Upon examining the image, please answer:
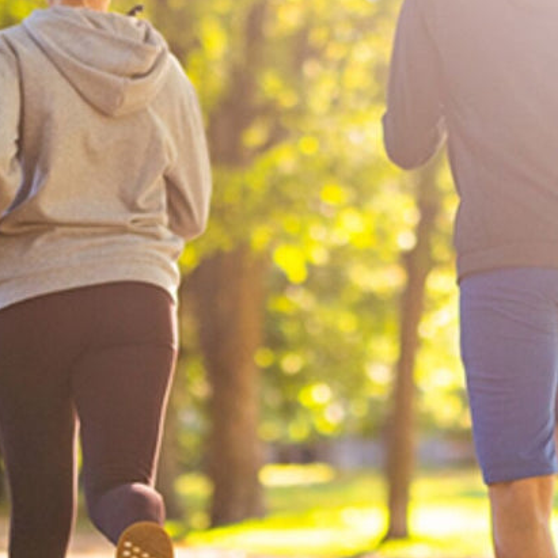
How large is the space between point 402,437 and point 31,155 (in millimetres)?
12601

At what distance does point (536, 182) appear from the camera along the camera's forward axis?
3.59 metres

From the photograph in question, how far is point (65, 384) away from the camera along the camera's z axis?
3.80m

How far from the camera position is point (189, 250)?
50.1 ft

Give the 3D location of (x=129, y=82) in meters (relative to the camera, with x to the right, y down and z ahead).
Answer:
(-0.39, -0.51, 3.93)

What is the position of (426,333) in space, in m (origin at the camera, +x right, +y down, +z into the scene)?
(2.29, 0.84, 23.49)

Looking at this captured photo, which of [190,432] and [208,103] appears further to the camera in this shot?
[190,432]

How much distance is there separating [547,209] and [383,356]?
2697cm

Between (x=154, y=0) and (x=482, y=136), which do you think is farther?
(x=154, y=0)

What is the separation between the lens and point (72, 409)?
12.6 feet

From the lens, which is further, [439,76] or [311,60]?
[311,60]

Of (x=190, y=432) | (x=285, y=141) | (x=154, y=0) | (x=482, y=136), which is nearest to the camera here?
(x=482, y=136)

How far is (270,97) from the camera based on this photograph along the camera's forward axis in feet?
59.4

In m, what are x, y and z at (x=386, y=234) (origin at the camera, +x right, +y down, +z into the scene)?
(1.43, -0.60, 20.15)

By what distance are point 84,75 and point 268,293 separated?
2016 cm

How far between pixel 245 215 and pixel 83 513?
13.9m

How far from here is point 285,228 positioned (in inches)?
600

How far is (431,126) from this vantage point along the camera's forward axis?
12.6 feet

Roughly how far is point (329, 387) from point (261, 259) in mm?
8516

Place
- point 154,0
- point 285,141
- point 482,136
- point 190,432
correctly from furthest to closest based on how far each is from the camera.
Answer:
point 190,432 > point 285,141 > point 154,0 > point 482,136

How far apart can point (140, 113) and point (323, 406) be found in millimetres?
26842

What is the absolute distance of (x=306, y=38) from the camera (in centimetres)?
1862

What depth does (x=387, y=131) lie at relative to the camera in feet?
12.7
